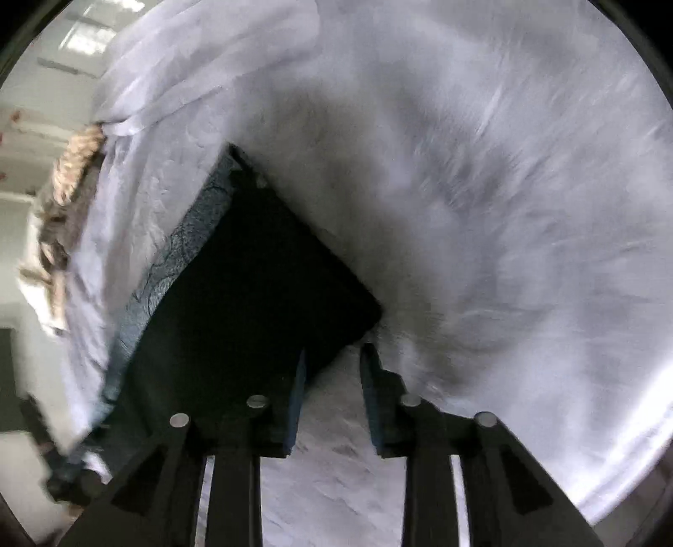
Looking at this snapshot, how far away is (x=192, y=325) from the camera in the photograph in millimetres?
167

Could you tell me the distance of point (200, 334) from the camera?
16.2 cm

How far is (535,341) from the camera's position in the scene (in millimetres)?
94

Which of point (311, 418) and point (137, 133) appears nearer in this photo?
point (311, 418)

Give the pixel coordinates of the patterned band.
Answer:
(180, 240)

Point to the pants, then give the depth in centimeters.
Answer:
(252,294), 14.7 centimeters

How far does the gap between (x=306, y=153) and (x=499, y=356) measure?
158mm

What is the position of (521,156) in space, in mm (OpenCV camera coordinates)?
(95, -64, 90)

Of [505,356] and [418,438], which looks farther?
[505,356]

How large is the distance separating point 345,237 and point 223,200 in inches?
3.76

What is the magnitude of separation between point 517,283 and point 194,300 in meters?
0.200

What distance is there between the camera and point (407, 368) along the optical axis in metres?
0.124

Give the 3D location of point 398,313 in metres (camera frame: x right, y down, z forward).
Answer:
(0.034, 0.014, 0.126)

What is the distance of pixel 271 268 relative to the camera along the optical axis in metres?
0.144

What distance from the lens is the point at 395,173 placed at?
0.126 metres

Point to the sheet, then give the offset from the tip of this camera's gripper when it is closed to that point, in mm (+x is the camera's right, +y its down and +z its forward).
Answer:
(504, 189), offset (83, -83, -31)

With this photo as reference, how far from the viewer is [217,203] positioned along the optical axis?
0.168 m

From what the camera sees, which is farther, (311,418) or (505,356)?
(311,418)

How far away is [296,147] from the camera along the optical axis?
14.8cm

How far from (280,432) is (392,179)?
0.126 metres
